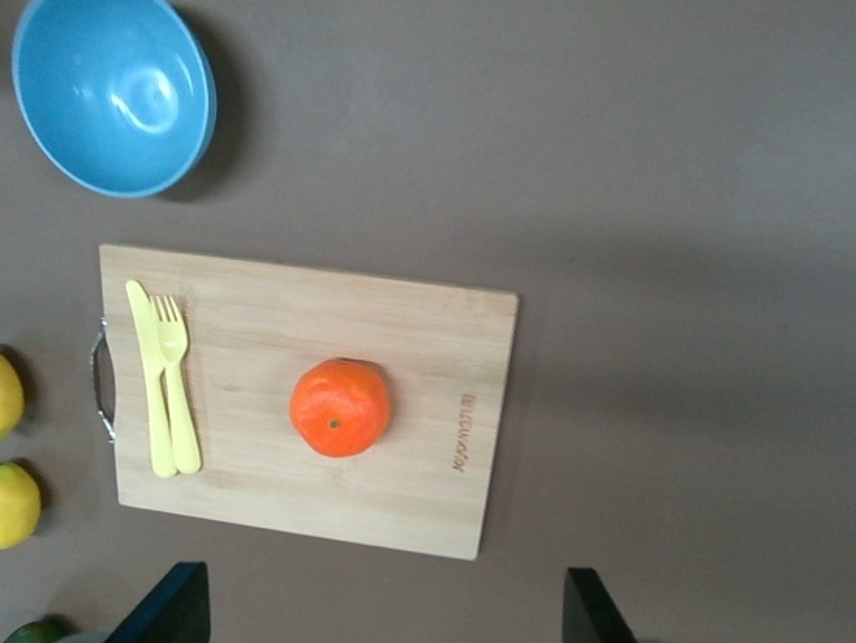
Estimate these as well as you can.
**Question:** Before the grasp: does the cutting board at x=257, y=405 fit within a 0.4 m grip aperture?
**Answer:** yes

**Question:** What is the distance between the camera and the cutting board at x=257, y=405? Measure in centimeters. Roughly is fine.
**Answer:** 51 cm

